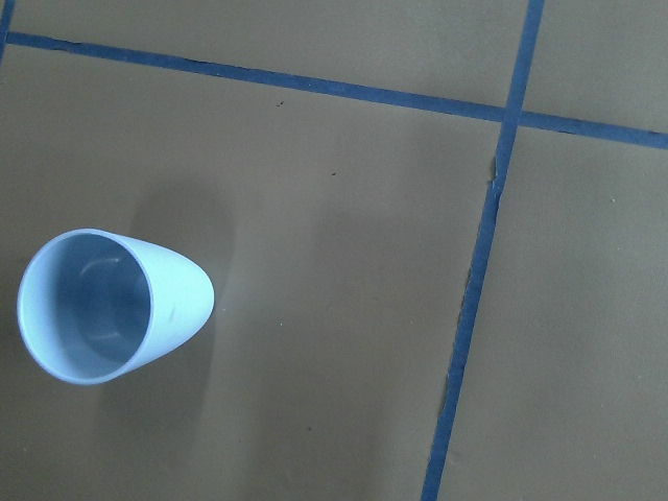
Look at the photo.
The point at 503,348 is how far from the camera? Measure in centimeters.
31.3 centimeters.
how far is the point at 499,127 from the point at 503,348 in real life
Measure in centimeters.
14.5 centimeters.
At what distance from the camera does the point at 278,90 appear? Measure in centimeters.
34.5 centimeters.
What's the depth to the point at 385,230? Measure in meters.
0.328 meters.
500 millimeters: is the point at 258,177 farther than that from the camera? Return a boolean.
False
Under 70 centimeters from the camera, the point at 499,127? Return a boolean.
True
